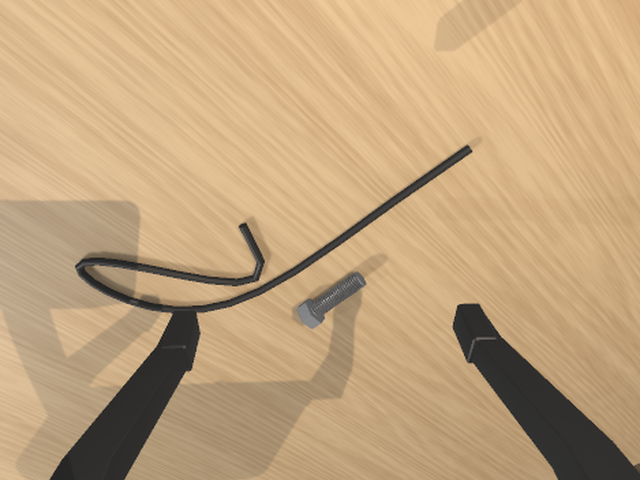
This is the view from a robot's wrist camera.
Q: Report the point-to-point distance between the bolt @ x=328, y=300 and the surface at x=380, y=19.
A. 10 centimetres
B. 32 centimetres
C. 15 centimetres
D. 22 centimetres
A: C.
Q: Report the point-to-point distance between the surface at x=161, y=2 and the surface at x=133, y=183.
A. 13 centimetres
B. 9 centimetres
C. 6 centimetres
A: B.
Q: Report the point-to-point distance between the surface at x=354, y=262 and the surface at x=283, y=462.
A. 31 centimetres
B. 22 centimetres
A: B.
